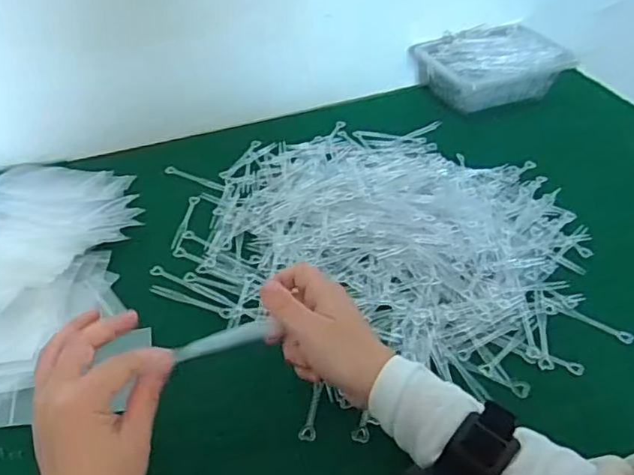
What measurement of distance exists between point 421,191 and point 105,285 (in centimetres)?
32.9

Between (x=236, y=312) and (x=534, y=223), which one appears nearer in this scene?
(x=236, y=312)

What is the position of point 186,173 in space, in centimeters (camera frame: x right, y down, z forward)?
(-15.1, -7.3, 68.6)

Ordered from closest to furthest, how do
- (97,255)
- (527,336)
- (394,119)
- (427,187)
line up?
1. (527,336)
2. (97,255)
3. (427,187)
4. (394,119)

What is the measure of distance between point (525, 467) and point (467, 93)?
0.497 metres

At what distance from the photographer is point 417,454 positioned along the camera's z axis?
0.391m

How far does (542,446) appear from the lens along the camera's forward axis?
1.220ft

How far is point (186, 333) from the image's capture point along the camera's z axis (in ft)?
1.694

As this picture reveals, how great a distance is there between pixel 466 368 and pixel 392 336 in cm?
6.5

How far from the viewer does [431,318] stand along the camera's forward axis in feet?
1.679

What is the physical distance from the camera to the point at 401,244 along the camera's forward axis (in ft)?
1.882

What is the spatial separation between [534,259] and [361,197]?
177mm

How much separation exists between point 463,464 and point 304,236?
0.286 metres

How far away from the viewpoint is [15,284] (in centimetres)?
51.5

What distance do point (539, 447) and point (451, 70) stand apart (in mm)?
502

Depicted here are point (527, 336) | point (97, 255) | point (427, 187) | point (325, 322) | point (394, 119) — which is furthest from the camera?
point (394, 119)

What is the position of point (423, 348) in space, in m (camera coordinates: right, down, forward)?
(0.088, 0.093, 0.496)

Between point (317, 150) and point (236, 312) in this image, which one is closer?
point (236, 312)

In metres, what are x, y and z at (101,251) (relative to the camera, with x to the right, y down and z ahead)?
(-0.213, 0.014, 0.579)

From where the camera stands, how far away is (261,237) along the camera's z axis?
59.9 centimetres

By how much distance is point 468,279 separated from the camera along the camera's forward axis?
1.806 feet

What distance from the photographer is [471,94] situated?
2.447ft

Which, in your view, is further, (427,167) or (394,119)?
(394,119)
